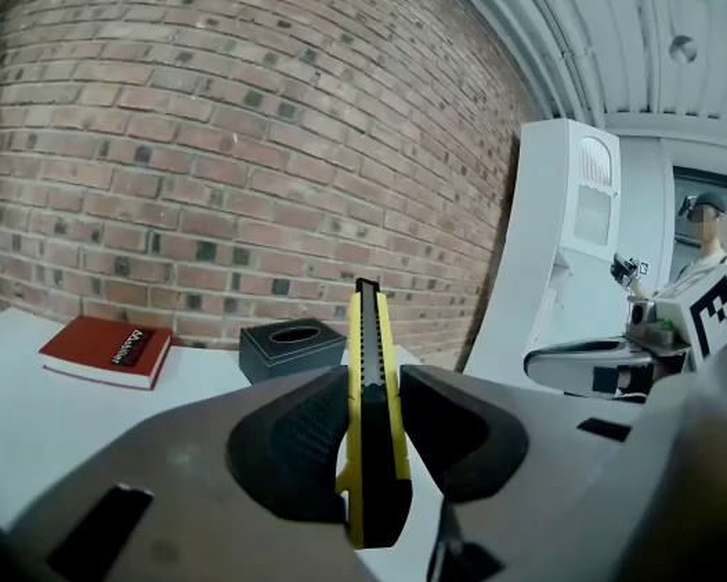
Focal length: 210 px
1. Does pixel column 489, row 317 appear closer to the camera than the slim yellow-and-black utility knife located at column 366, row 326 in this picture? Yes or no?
no
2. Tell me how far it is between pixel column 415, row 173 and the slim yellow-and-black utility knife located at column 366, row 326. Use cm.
60.3 centimetres
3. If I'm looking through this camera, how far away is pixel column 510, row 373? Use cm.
81.0 centimetres
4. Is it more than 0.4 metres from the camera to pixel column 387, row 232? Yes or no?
yes
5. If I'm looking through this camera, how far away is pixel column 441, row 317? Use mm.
856 millimetres
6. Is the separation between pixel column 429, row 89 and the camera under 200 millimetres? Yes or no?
no
